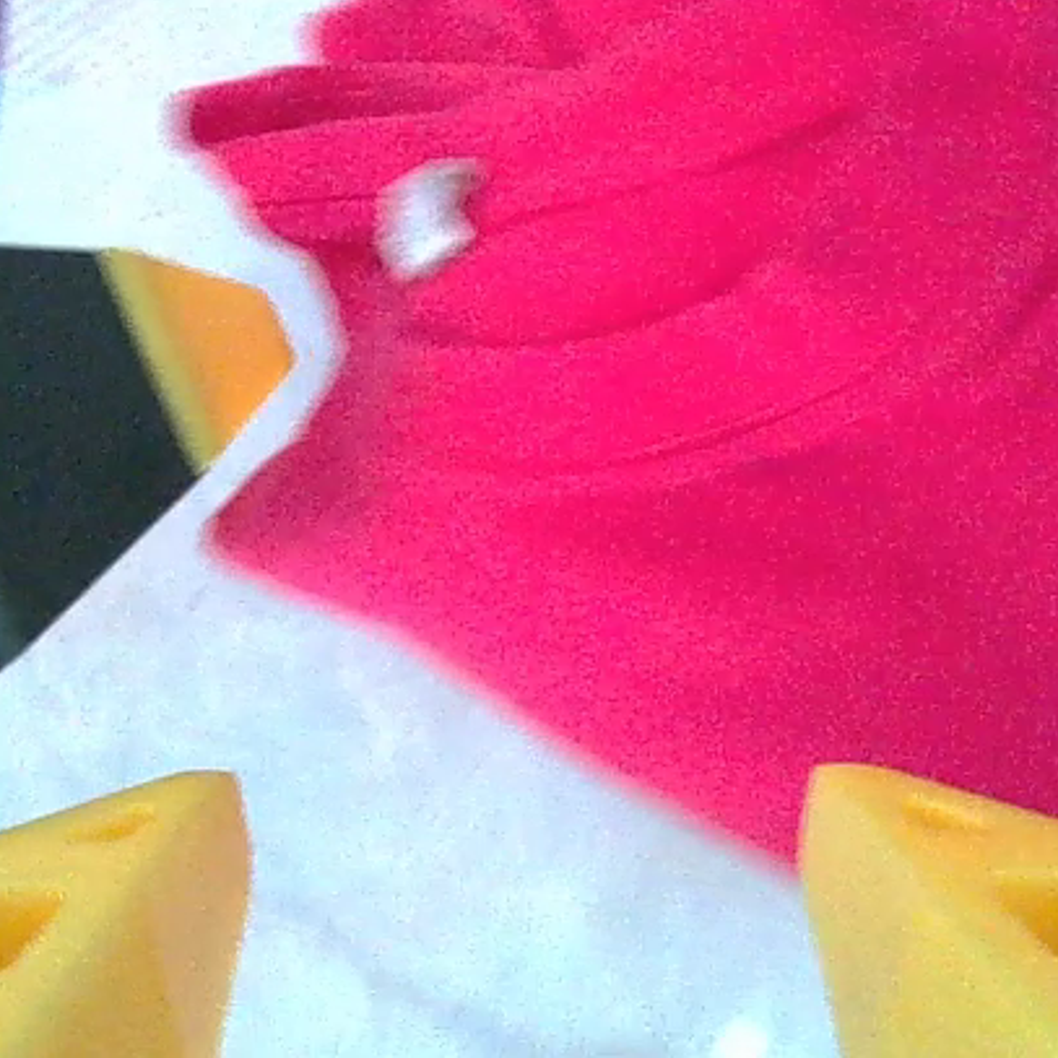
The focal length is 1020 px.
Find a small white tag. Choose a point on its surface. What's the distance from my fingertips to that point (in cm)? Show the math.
Where the fingertips would meet: pixel (521, 822), depth ≈ 9.3 cm
Small white tag: pixel (427, 232), depth ≈ 18.7 cm
Forward = object depth - fingertip depth = 18.7 - 9.3 = 9.4 cm
Right of the fingertips ≈ -1.6 cm
Down from the fingertips ≈ -7.2 cm
Distance = √(forward² + right² + down²) = √(9.4² + (-1.6)² + (-7.2)²) = 11.9 cm
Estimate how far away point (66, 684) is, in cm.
42.1
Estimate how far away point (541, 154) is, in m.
0.176
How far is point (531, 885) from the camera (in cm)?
23.4
